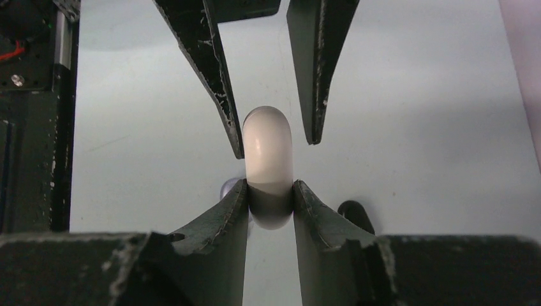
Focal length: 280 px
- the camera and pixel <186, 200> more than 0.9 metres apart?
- no
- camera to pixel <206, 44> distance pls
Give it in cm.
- approx. 10.8 centimetres
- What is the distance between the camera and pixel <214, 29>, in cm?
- approx. 10.5 centimetres
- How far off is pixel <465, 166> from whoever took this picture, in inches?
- approx. 16.7 inches
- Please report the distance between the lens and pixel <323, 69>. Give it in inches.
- approx. 4.9 inches
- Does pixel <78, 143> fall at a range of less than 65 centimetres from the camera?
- yes
